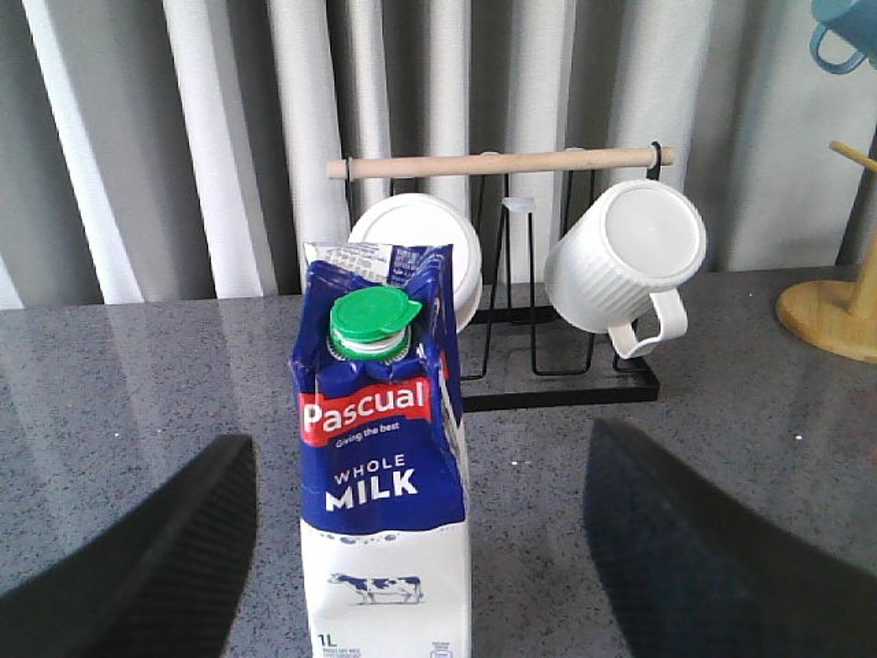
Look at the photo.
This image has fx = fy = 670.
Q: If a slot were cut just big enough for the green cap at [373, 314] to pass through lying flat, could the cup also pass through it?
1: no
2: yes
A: 1
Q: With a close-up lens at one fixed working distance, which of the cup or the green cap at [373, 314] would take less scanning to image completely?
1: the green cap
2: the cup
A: 1
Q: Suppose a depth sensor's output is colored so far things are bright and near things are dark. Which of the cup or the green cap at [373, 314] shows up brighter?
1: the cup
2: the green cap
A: 1
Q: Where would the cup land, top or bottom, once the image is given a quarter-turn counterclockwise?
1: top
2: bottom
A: 1
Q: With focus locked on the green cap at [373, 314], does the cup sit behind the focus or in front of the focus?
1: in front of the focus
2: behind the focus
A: 2
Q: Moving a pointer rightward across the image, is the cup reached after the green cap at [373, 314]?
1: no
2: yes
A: 2
